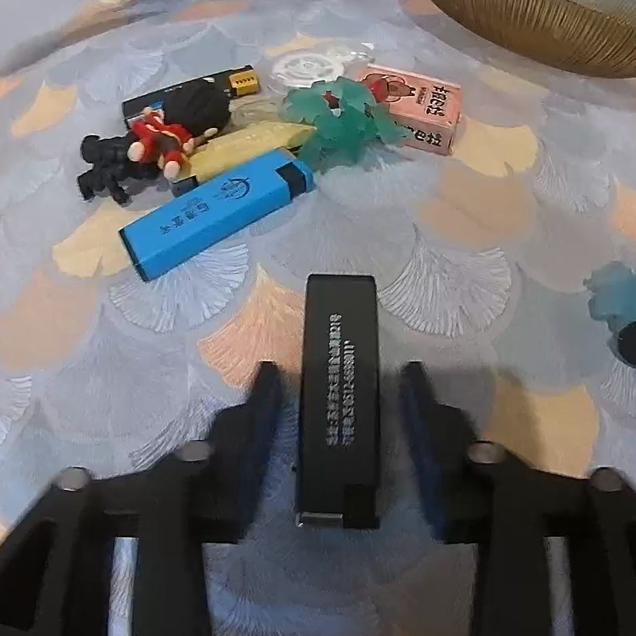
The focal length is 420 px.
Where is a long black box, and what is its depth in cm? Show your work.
Pixel: (338, 390)
Edges: (299, 400), (380, 403)
Size in the image = √((380 - 299)² + (403 - 400)²) = 81 px
True size ≈ 2.3 cm
Depth = focal length · true size / size in the image = 420 · 2.3 / 81 = 11.9 cm
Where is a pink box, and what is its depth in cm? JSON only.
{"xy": [423, 110], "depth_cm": 18.4}
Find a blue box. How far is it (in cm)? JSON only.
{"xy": [213, 212], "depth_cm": 15.3}
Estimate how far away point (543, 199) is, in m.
0.178
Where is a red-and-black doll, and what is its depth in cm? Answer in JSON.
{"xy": [160, 140], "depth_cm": 15.5}
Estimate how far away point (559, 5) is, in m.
0.176
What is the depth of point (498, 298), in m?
0.148
